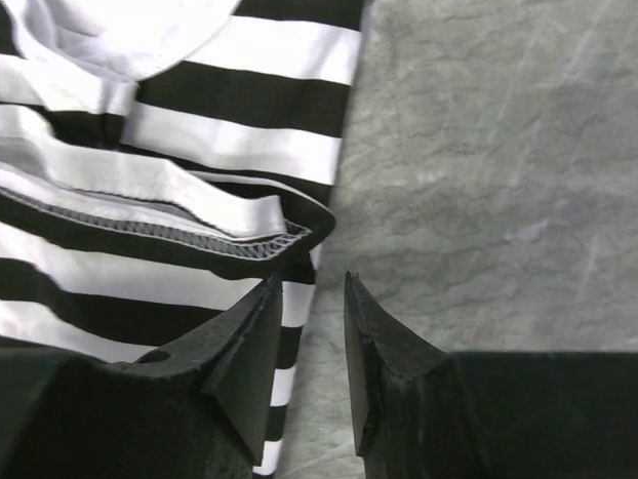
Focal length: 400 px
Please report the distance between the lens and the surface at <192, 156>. 17 cm
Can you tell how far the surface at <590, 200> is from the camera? 16 cm
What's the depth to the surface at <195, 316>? 17 cm
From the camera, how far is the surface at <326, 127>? 16 cm
